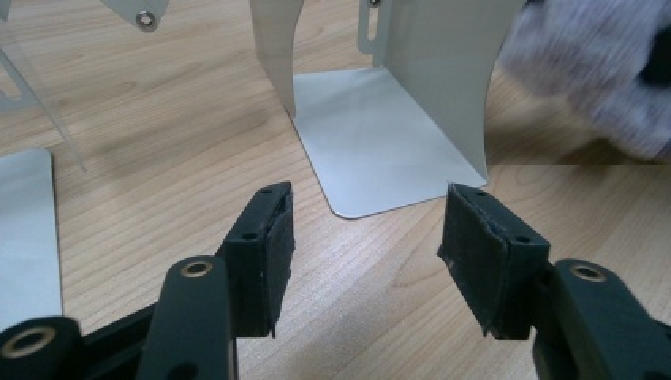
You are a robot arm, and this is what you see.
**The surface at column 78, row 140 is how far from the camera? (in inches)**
roughly 7.6 in

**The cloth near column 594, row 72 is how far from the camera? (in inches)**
roughly 5.6 in

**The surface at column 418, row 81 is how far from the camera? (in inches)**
roughly 9.0 in

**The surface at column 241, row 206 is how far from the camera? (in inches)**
roughly 6.5 in

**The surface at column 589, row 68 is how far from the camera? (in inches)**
roughly 5.6 in

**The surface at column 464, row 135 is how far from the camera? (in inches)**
roughly 7.7 in

